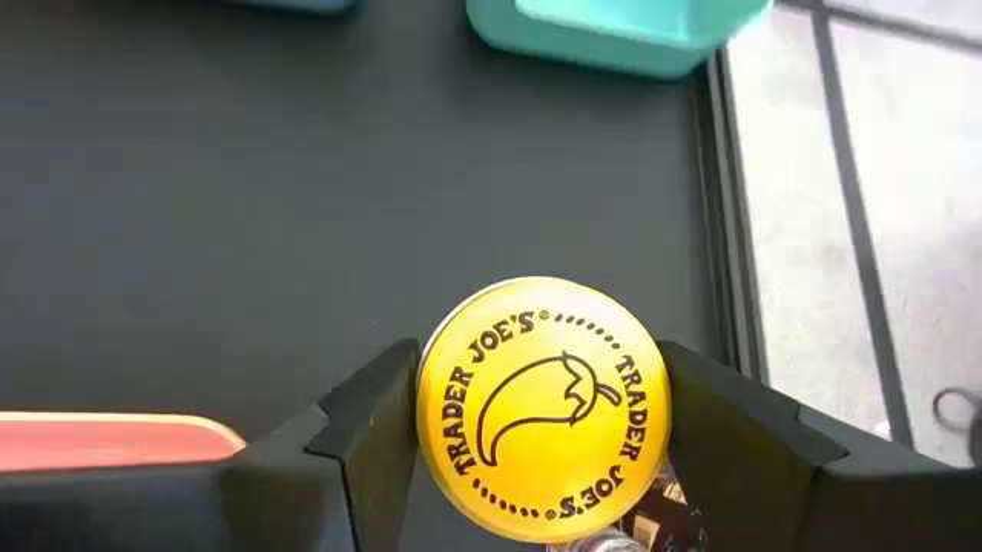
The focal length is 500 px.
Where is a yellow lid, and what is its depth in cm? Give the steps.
Pixel: (543, 405)
Endpoints: (418, 410), (669, 410)
Size in the image = 669 - 418 = 251 px
Physical size ≈ 4.6 cm
Depth = focal length × physical size / size in the image = 500 × 4.6 / 251 = 9.2 cm
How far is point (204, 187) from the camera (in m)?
0.284
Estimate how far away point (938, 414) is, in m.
1.393
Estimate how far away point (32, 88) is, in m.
0.279
